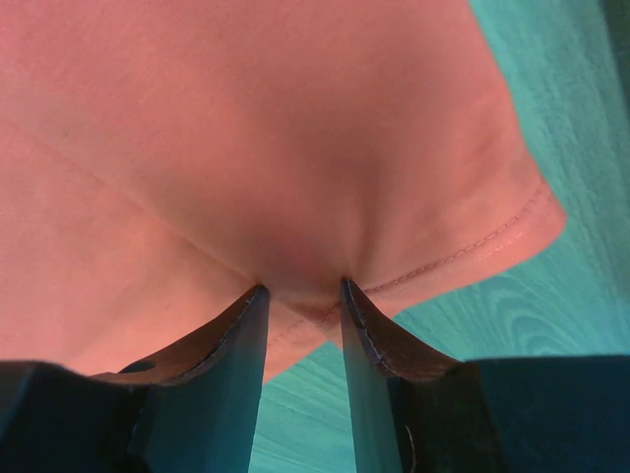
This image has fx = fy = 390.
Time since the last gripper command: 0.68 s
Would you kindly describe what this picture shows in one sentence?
Two dark gripper fingers are at a stitched, salmon-pink cloth that lies over a teal surface with a wood-grain pattern.
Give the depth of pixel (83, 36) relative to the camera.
87 mm
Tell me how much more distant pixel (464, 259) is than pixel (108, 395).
103 mm
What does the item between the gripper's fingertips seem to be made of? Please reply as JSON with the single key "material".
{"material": "fabric"}
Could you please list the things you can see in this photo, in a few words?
Salmon-pink cloth, gripper fingers, teal wood-grained surface
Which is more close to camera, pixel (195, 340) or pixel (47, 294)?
pixel (195, 340)
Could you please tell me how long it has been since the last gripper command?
0.68 s
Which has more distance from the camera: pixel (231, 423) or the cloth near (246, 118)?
the cloth near (246, 118)
